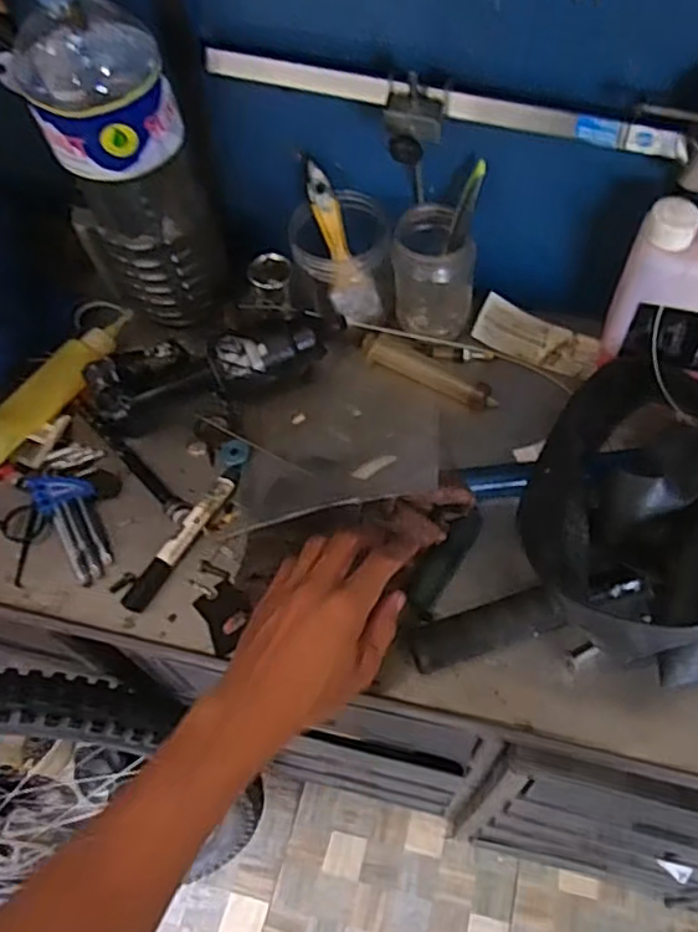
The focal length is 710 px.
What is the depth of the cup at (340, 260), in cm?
66.3
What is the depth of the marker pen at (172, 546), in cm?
58.9
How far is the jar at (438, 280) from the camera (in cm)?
66.7
